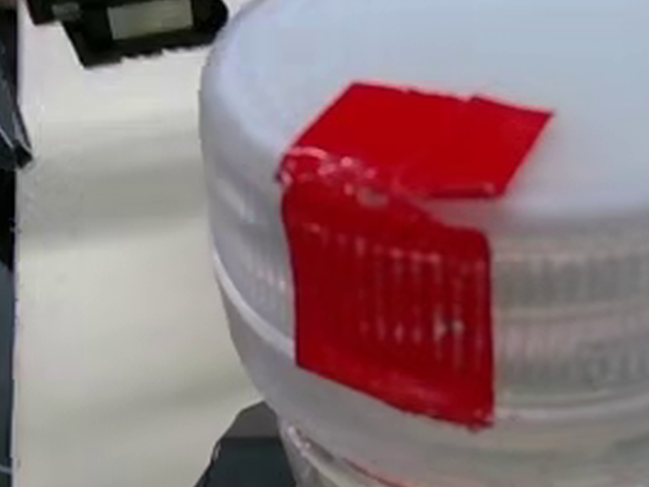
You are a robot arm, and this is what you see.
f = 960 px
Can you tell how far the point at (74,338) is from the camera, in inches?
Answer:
Its depth is about 12.9 in.
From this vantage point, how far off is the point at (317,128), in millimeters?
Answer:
The depth is 58 mm.
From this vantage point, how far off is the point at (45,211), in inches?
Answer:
It's roughly 15.2 in from the lens.
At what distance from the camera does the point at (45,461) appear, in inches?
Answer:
I'd say 11.3 in.
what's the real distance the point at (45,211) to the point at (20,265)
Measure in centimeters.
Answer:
~3.4 cm
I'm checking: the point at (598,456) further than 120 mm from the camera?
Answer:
No
